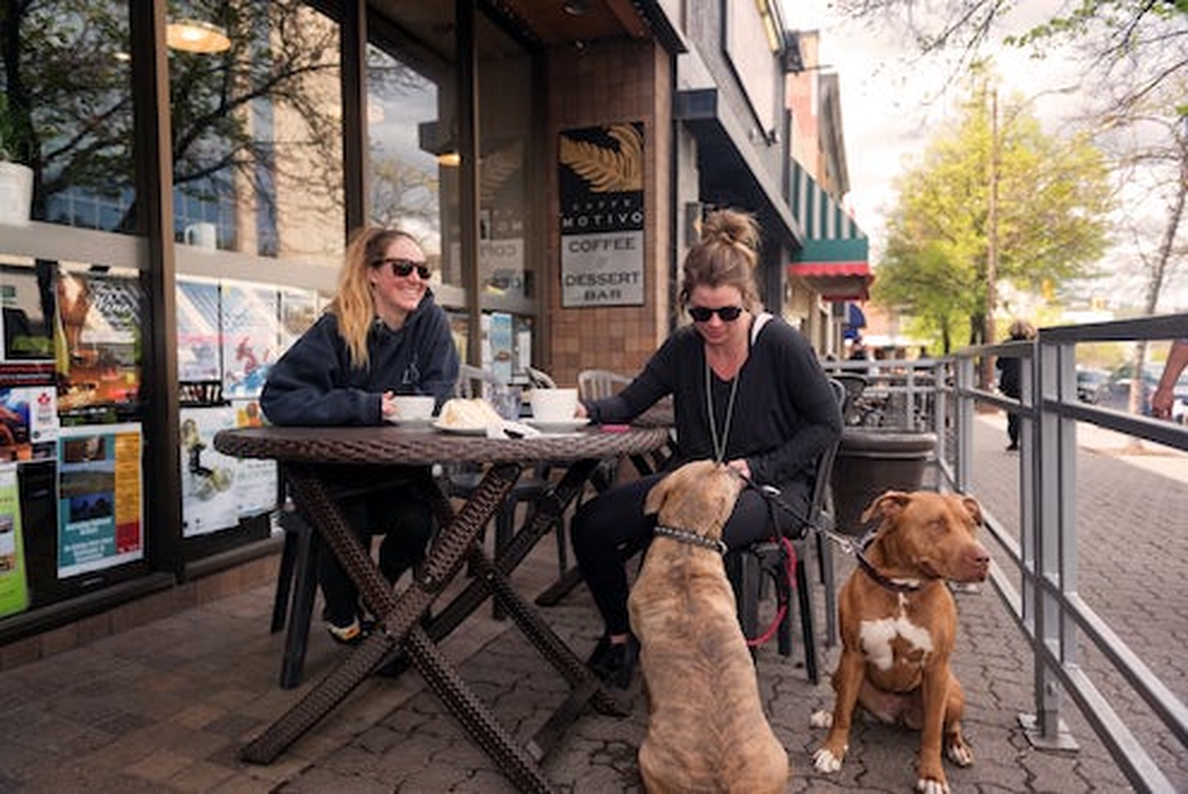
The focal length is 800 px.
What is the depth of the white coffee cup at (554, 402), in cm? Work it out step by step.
Edges: (529, 404), (579, 404)
Real span ~ 16.7 cm
Apparent span = 579 - 529 = 50 px
Depth = focal length * real span / apparent span = 800 * 16.7 / 50 = 267.2 cm
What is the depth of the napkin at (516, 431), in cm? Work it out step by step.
Edges: (485, 431), (540, 432)
Real span ~ 15.5 cm
Apparent span = sqrt((540 - 485)**2 + (432 - 431)**2) = 55 px
Depth = focal length * real span / apparent span = 800 * 15.5 / 55 = 225.5 cm
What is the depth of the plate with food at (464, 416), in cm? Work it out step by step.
Edges: (436, 419), (504, 420)
Real span ~ 20.1 cm
Apparent span = sqrt((504 - 436)**2 + (420 - 419)**2) = 68 px
Depth = focal length * real span / apparent span = 800 * 20.1 / 68 = 236.5 cm
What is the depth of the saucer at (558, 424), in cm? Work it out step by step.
Edges: (521, 420), (588, 420)
Real span ~ 22.7 cm
Apparent span = 588 - 521 = 67 px
Depth = focal length * real span / apparent span = 800 * 22.7 / 67 = 271.0 cm
